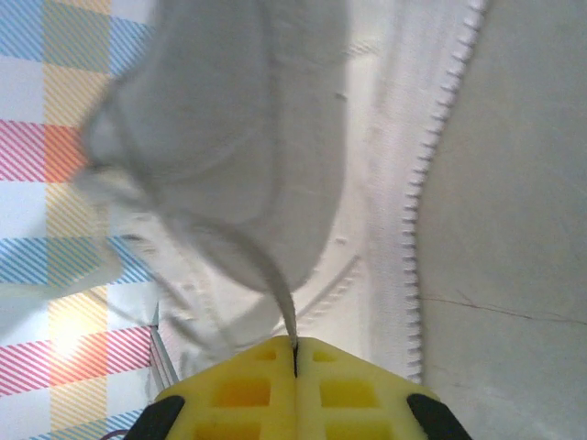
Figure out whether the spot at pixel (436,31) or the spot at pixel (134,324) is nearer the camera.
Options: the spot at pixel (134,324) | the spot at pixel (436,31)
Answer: the spot at pixel (436,31)
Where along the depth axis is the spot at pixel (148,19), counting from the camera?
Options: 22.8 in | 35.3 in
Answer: 22.8 in
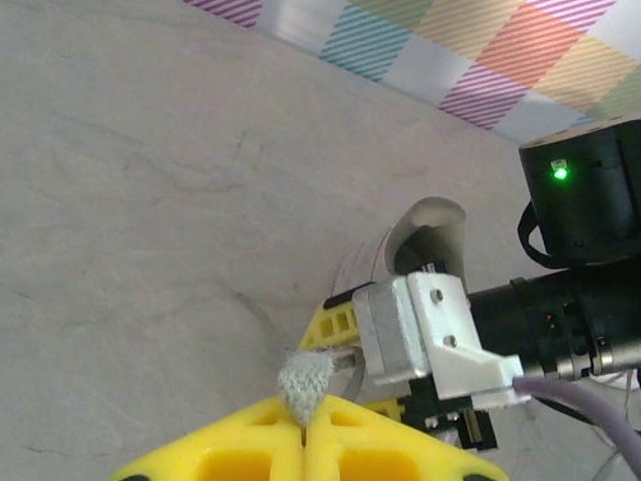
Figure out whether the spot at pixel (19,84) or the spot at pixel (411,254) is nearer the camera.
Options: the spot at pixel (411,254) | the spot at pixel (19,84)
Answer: the spot at pixel (411,254)
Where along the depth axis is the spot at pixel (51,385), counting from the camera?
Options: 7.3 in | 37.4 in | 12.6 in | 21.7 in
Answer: 12.6 in
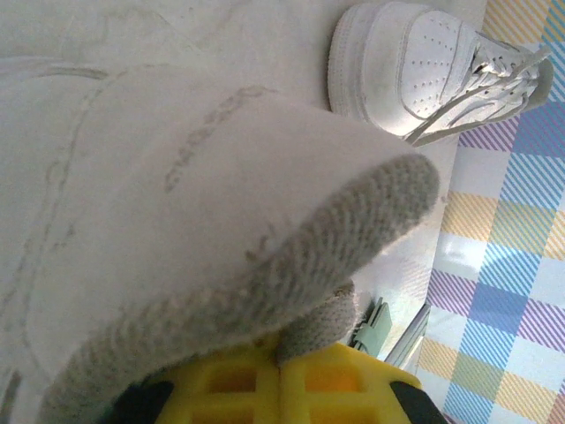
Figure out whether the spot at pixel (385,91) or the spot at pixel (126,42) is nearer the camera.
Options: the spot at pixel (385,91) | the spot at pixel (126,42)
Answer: the spot at pixel (126,42)
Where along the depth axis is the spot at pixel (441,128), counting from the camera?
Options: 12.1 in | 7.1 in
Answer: 12.1 in
